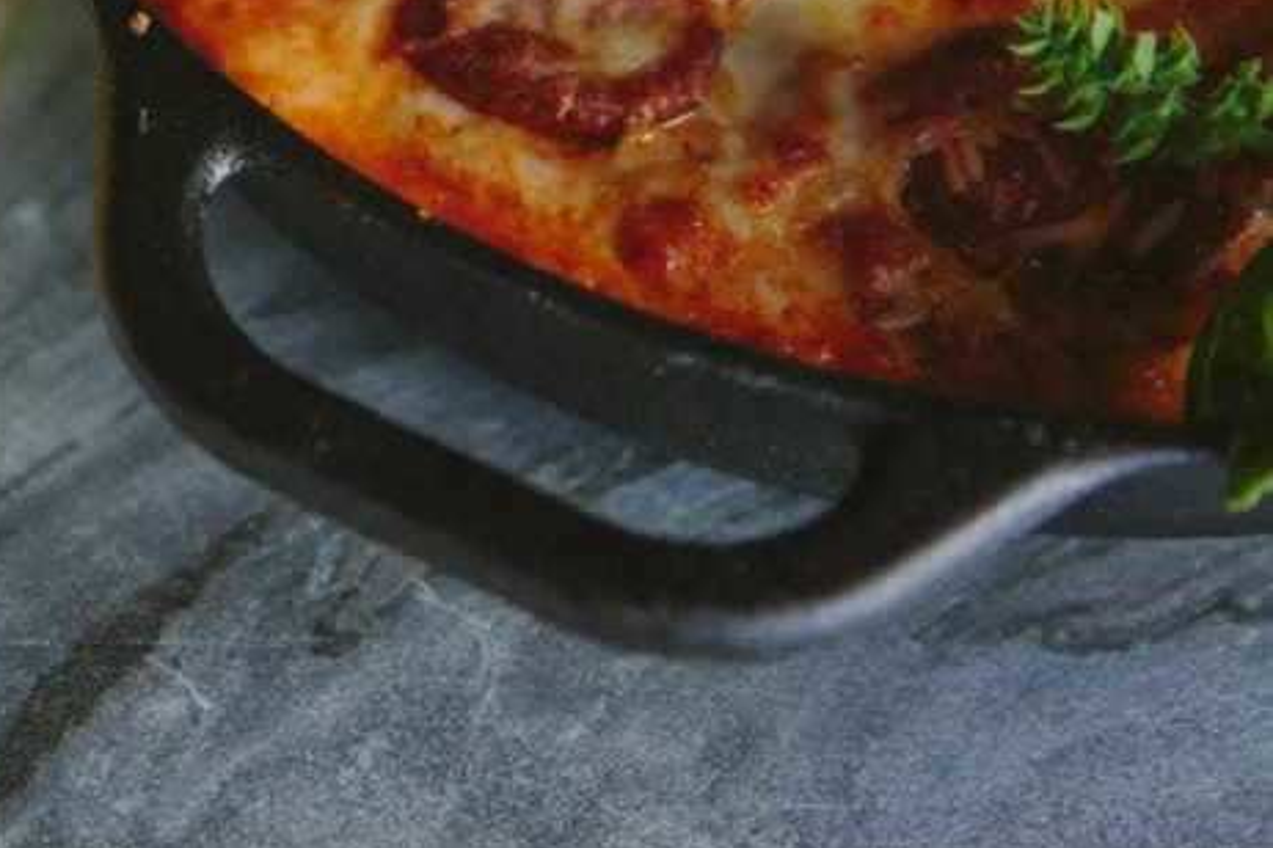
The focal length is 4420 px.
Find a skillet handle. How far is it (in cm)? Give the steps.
Position in the image: (491, 507)
Edge pixels: (103, 276), (938, 582)
Size in the image = √((938 - 103)² + (582 - 276)²) = 889 px
Actual size ≈ 10.2 cm
Depth = focal length · actual size / size in the image = 4420 · 10.2 / 889 = 50.7 cm
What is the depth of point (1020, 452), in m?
0.505
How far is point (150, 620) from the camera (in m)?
0.576
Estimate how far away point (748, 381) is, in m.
0.516
